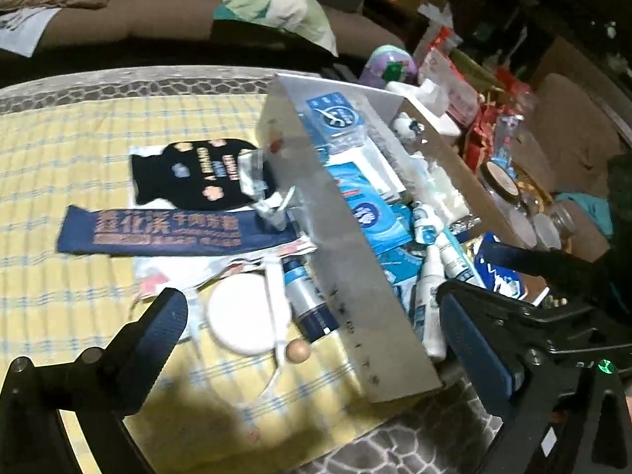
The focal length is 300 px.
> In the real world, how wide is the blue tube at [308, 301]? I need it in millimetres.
30 millimetres.
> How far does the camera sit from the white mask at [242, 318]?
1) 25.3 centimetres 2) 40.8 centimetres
1
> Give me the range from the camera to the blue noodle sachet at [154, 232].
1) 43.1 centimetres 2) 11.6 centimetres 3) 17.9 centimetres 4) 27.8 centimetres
4
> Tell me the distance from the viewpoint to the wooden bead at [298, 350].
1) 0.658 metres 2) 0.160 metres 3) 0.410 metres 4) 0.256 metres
4
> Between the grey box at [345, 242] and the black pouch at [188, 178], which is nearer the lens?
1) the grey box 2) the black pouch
1
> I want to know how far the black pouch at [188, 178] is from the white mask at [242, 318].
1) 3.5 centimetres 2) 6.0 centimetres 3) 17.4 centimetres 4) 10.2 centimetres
3
